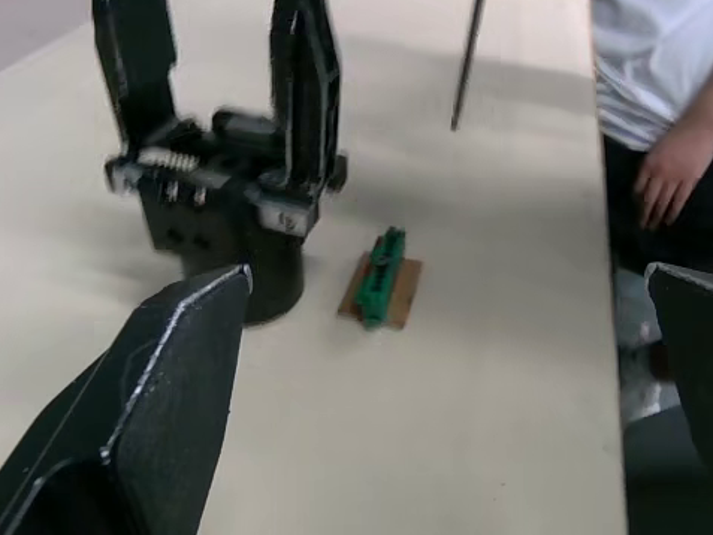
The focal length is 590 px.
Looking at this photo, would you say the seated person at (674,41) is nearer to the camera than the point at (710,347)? No
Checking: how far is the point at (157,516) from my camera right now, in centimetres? 7cm
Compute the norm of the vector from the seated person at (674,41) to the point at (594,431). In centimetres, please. 76cm
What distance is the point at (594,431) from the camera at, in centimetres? 20cm
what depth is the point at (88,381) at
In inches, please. 3in
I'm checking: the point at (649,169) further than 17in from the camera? Yes
